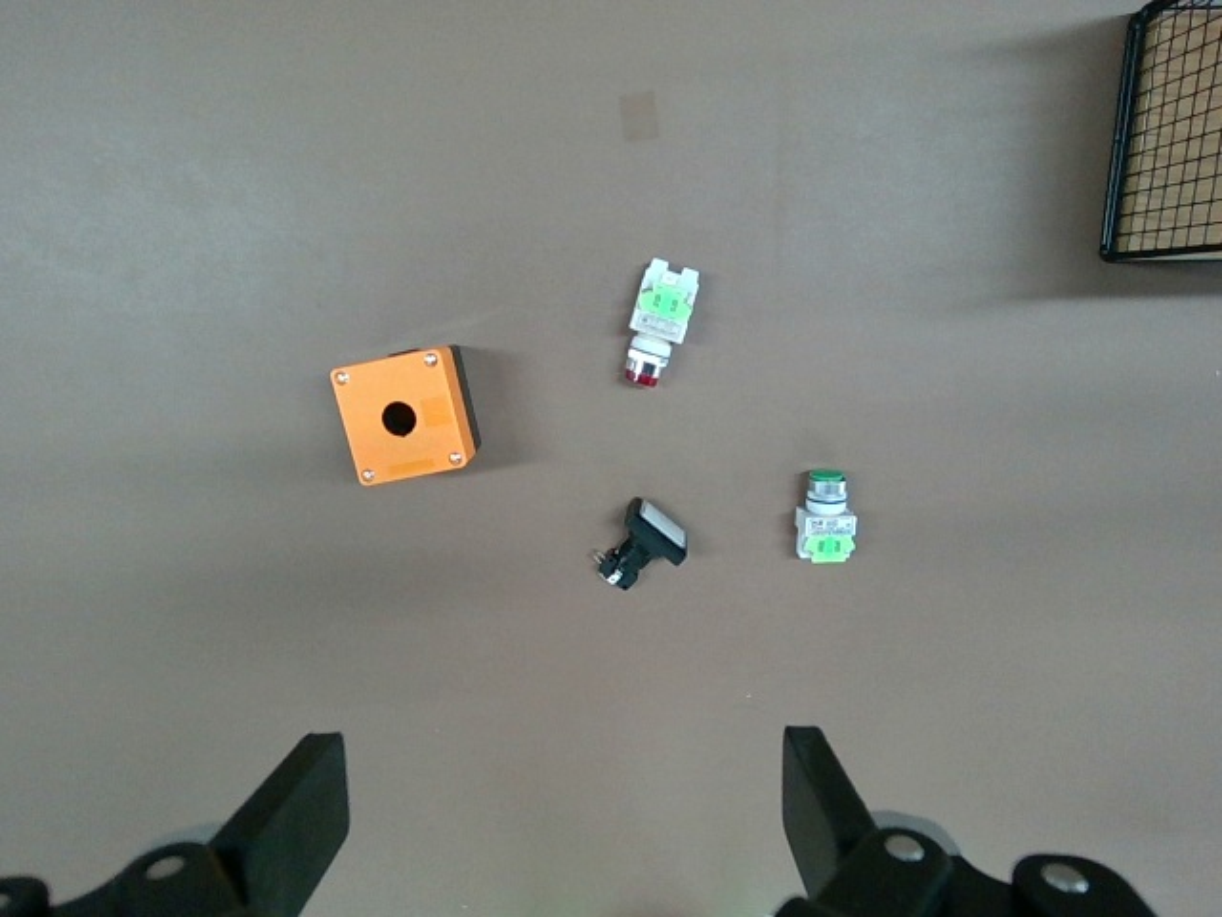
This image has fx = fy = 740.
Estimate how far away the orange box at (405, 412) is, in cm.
46.5
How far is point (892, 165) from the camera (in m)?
0.497
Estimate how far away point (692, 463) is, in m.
0.541
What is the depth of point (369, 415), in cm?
46.7
